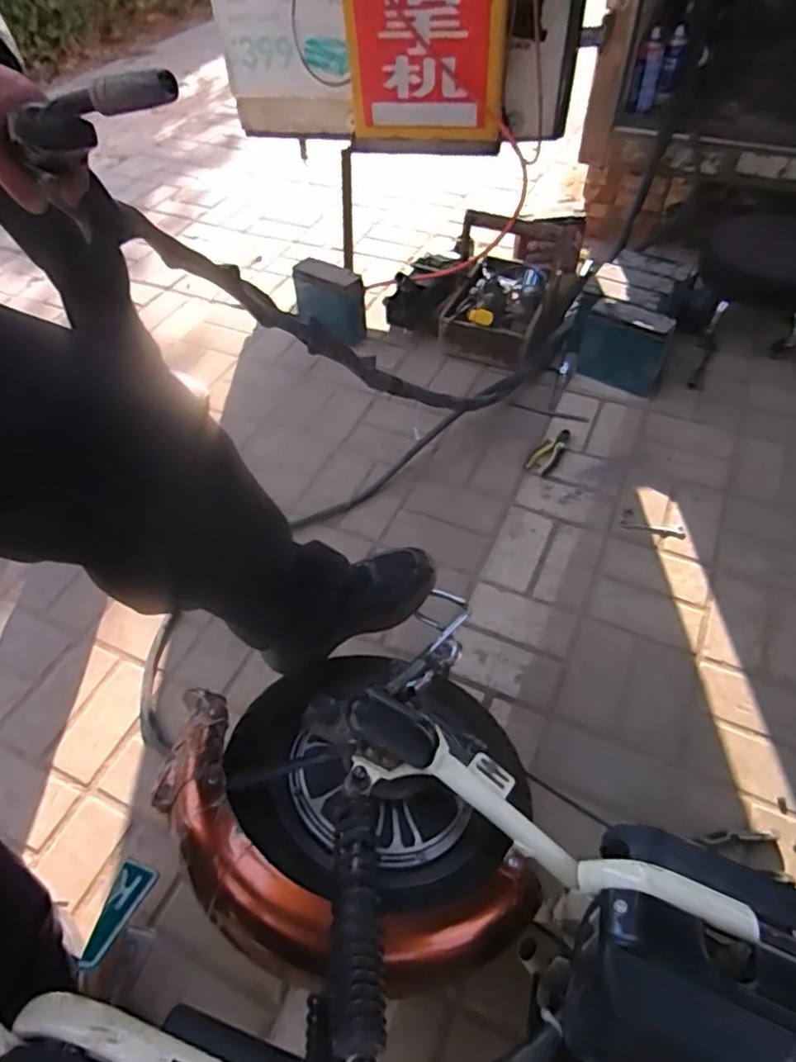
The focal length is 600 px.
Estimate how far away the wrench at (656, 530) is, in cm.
114.9
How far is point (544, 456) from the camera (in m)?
1.268
